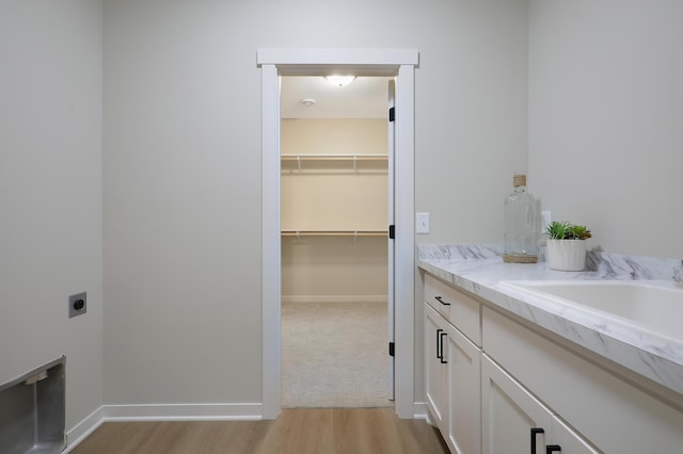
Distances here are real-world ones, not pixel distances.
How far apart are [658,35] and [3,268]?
8.14 ft

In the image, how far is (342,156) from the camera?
4316 mm

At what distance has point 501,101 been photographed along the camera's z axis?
5.97ft

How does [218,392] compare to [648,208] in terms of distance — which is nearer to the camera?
[648,208]

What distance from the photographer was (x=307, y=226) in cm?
453

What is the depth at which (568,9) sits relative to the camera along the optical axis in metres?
1.51

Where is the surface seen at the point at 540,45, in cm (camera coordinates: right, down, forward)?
(106, -97, 172)

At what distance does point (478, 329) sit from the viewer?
3.64ft

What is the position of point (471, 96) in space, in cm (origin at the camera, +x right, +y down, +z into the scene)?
(73, -73, 181)

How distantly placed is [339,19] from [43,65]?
4.67 feet

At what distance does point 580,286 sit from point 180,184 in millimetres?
1863

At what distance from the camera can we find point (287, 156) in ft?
14.0

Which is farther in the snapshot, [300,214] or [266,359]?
[300,214]

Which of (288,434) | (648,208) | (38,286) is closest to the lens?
(648,208)

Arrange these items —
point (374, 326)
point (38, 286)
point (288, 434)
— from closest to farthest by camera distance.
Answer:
1. point (38, 286)
2. point (288, 434)
3. point (374, 326)

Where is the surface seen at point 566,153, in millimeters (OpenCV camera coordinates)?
(1058, -344, 1524)

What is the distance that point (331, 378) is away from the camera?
2262mm

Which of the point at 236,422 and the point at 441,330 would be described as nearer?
the point at 441,330

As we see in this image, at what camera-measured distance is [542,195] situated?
5.60 ft

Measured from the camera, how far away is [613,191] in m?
1.26

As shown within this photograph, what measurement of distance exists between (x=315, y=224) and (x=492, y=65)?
3102 mm

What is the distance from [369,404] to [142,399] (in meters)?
1.27

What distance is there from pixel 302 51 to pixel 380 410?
2064 mm
